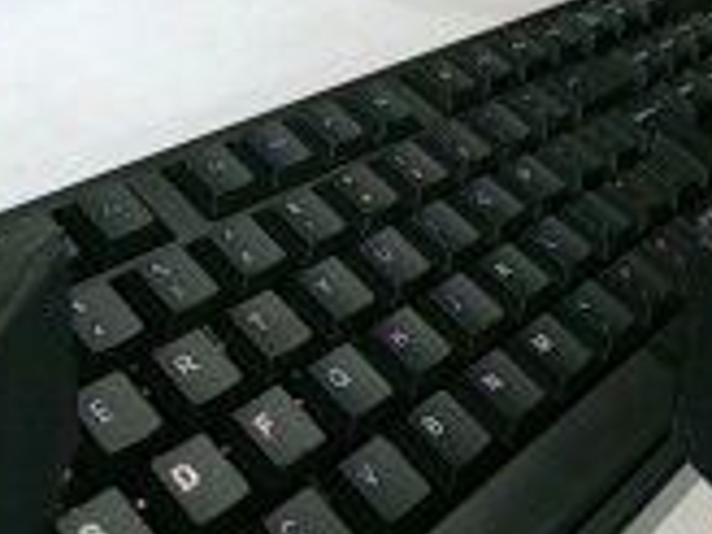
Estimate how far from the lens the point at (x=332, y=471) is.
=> About 178mm from the camera.
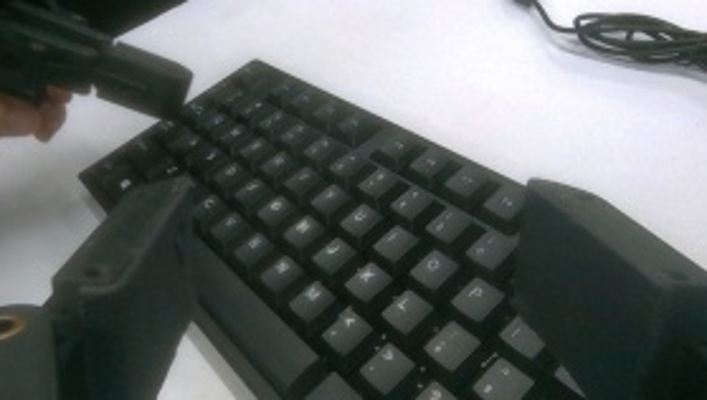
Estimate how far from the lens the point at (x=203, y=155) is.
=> About 266mm from the camera.
